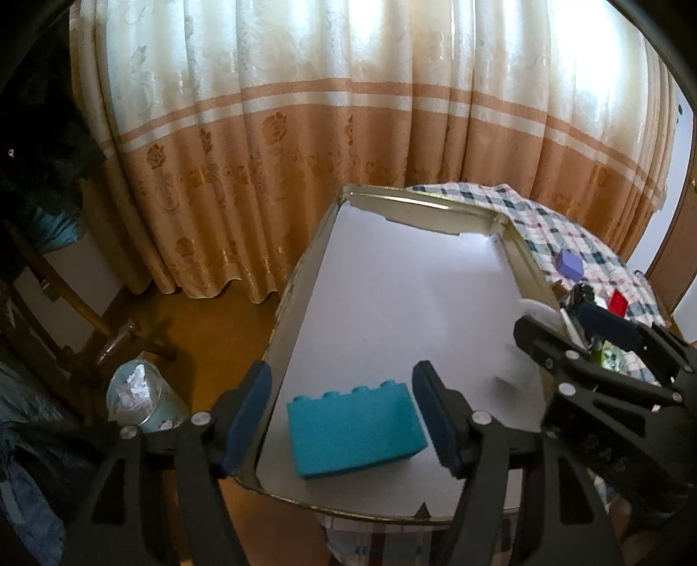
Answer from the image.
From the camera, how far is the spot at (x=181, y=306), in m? Roughly 0.985 m.
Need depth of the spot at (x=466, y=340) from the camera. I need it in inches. Depth: 7.4 in.
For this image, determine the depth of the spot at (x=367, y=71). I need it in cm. Its depth is about 42.8 cm.
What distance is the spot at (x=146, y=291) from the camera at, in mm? About 1044 mm from the camera.
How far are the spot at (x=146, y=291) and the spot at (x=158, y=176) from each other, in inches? About 26.7 in, straight-line.
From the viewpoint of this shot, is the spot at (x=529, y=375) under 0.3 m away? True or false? true
